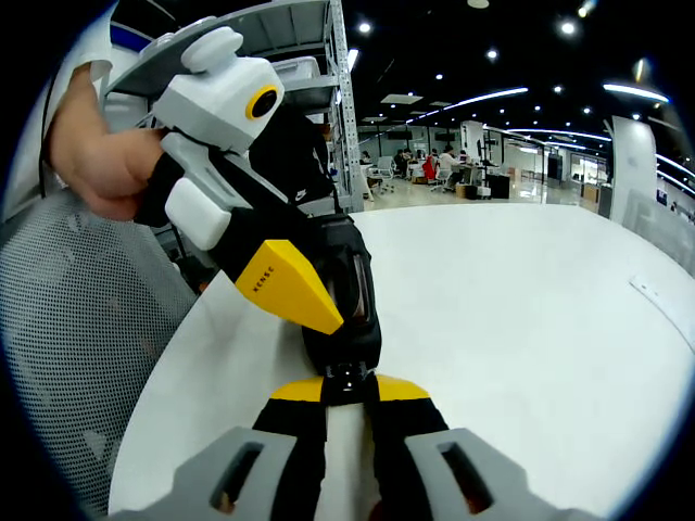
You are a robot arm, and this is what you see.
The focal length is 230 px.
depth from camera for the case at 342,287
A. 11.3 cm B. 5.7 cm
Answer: A.
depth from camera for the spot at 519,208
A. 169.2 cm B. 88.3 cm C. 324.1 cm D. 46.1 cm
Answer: D.
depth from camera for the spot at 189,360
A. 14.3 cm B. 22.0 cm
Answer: A.
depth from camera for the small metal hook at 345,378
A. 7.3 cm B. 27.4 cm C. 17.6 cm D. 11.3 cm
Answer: D.
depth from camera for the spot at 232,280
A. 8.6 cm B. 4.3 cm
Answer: A.
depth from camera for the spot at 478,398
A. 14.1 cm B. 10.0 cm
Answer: B.
